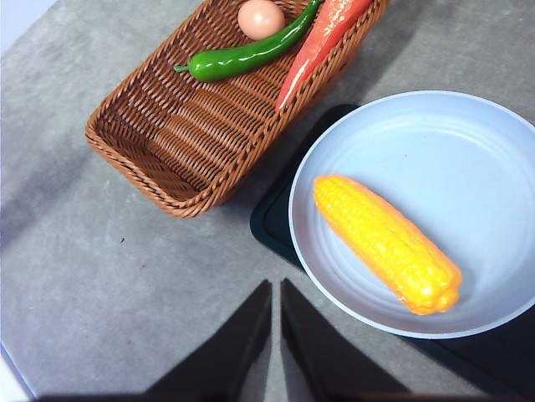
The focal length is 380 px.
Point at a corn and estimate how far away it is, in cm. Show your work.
Position in the image: (389, 243)
Opposite edges: (317, 177), (452, 305)
Apparent size = sqrt((452 - 317)^2 + (305 - 177)^2) = 186 px
Actual size ≈ 13.7 cm
Depth = focal length * actual size / apparent size = 380 * 13.7 / 186 = 28.0 cm
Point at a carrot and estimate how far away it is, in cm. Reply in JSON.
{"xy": [322, 46], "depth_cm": 34.8}
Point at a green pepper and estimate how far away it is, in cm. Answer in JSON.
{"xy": [247, 54], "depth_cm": 40.2}
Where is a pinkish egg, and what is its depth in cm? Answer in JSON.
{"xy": [261, 18], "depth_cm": 41.5}
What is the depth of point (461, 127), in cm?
31.4
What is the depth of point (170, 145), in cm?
40.5
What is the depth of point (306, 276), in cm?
31.4
